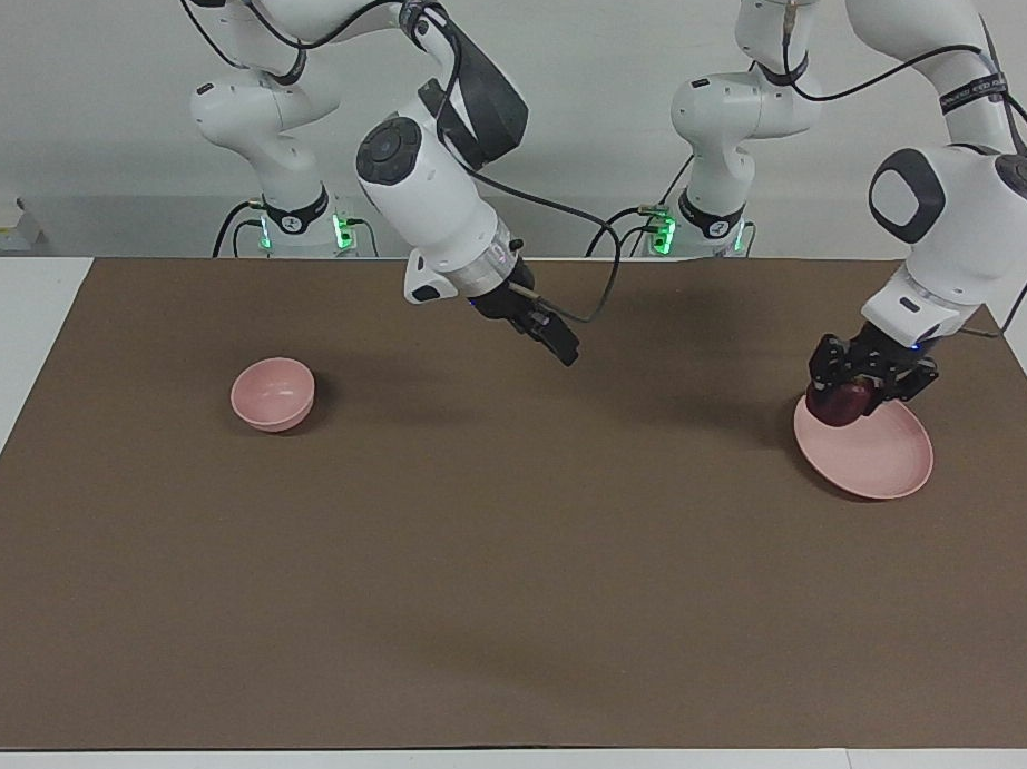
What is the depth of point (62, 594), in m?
0.872
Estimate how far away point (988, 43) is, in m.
0.758
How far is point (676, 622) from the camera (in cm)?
86.2
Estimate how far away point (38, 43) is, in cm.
154.5
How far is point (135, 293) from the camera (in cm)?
118.0
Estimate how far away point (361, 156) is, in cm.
60.8
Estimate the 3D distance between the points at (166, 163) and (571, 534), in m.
1.537
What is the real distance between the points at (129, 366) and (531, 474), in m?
0.659
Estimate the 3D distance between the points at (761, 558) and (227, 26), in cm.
104.6
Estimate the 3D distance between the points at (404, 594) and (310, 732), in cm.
18.7
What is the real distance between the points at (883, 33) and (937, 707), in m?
0.787
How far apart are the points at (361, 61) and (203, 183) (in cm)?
58.4
